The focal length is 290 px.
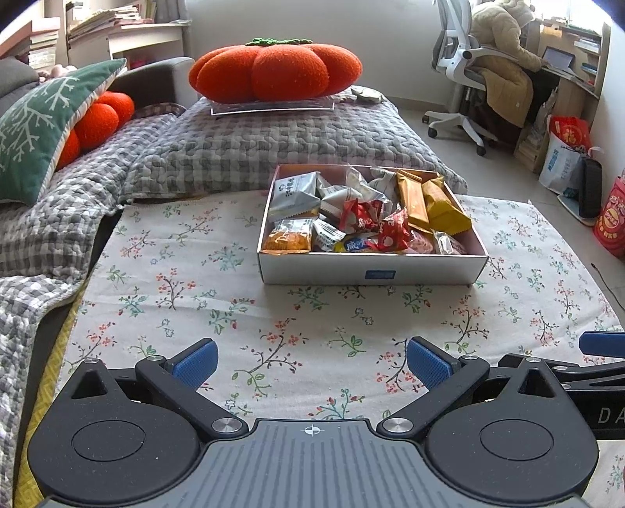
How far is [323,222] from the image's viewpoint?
0.306 m

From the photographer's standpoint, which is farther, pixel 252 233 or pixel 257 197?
pixel 257 197

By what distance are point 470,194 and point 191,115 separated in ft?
3.727

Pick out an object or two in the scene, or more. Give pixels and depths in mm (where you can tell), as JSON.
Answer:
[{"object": "orange pumpkin cushion", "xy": [274, 70], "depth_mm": 411}, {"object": "green pillow", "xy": [35, 129]}, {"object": "floral cloth", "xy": [195, 293], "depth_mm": 299}, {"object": "office chair", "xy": [469, 78], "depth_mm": 1185}, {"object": "shallow white box", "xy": [371, 270], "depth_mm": 294}, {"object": "grey quilted sofa", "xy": [234, 145], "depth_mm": 415}]

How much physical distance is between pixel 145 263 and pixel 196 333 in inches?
5.24

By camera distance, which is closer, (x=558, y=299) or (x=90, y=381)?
(x=90, y=381)

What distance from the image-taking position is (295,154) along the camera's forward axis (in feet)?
1.386

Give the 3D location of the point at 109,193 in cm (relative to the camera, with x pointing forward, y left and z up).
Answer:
(38.7, 33.8, 12.7)

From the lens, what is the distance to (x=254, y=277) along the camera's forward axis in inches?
12.58

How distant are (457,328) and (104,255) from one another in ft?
1.455

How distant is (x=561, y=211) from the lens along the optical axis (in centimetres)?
111.2

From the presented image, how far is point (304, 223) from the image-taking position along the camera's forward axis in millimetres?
302

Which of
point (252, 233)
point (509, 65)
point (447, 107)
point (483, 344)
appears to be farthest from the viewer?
point (447, 107)

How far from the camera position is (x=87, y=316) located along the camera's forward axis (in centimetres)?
26.2

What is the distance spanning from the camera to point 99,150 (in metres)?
0.452

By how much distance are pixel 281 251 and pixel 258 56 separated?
39.4 centimetres

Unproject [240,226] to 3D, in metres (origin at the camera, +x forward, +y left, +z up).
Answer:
(0.376, 0.096, 0.057)

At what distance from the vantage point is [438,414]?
6.3 cm
